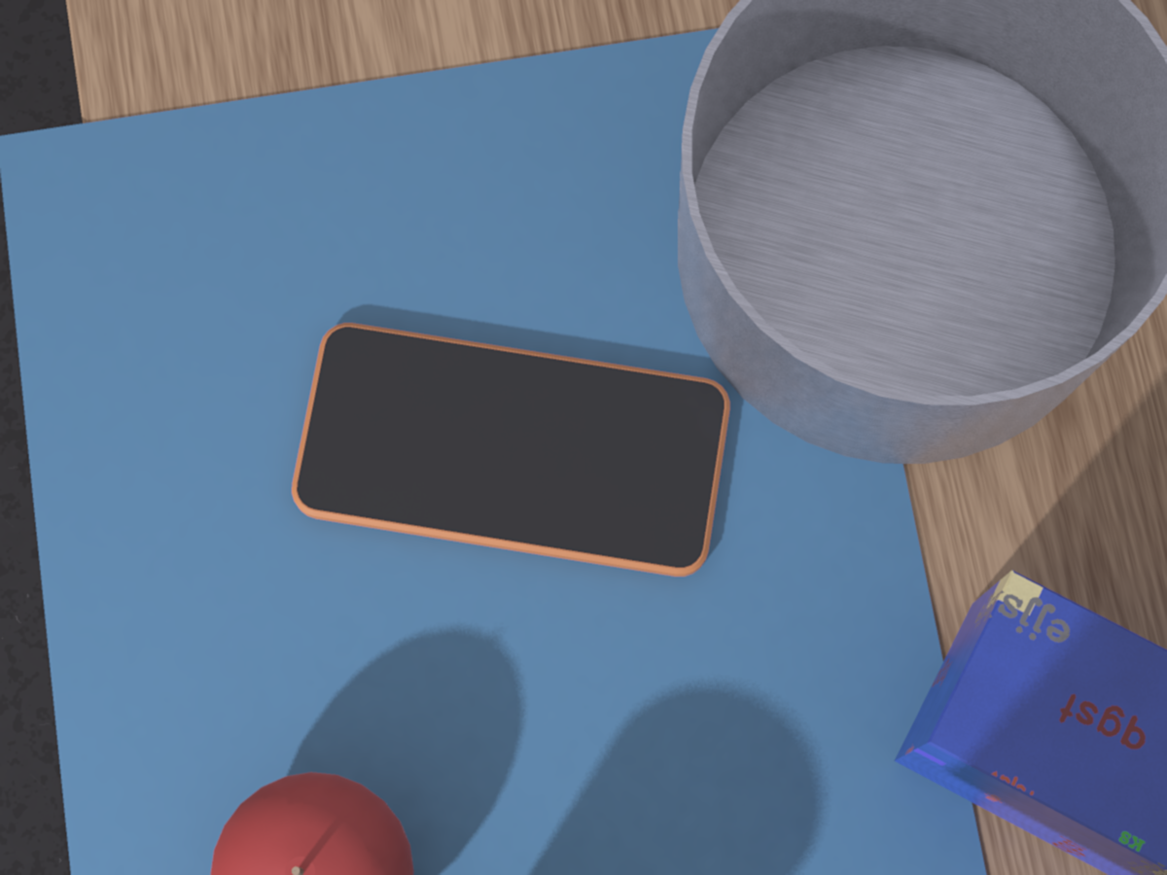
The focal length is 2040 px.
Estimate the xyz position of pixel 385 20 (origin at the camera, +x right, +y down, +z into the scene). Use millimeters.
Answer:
(-76, -160, 783)

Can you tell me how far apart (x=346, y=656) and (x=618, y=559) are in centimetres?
10.2

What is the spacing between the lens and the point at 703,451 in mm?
733

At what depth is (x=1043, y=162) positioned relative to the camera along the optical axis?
30.04 inches

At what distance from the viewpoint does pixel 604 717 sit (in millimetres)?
719

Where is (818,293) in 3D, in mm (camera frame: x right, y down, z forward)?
(86, -53, 751)

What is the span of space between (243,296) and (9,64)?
2.520ft

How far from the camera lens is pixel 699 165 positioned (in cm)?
75.5

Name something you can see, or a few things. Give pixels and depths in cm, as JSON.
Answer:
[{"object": "phone", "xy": [512, 449], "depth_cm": 73.3}]

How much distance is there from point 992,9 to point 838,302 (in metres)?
0.118

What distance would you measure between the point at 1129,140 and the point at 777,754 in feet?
0.821

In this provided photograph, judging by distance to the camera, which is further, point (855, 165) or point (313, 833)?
point (855, 165)

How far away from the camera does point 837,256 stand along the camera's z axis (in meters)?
0.755

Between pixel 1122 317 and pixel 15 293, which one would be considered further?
pixel 15 293

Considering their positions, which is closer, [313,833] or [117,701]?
[313,833]

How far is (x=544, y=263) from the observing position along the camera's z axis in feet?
2.487

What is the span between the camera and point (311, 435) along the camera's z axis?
0.734m

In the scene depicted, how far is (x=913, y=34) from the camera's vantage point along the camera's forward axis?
764 mm
